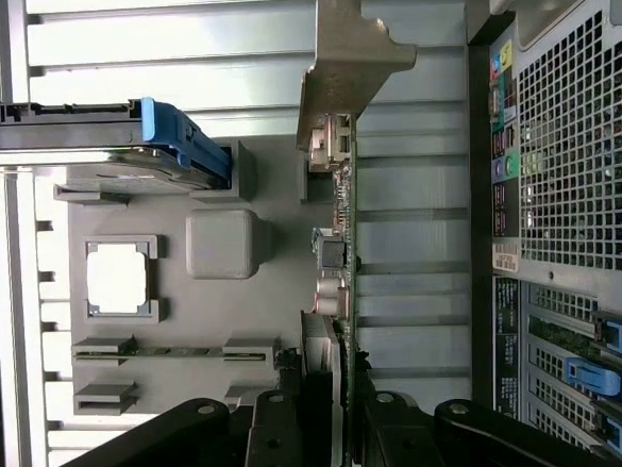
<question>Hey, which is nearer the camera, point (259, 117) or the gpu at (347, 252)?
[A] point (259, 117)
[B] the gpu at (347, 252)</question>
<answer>[B]</answer>
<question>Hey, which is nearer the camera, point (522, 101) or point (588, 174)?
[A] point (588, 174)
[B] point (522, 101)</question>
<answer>[A]</answer>
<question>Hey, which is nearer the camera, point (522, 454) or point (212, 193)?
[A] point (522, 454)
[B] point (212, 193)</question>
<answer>[A]</answer>
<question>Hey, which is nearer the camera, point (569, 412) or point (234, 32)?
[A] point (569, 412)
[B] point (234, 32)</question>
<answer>[A]</answer>
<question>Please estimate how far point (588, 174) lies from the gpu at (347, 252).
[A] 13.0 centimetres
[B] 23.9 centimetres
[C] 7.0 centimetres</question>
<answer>[A]</answer>
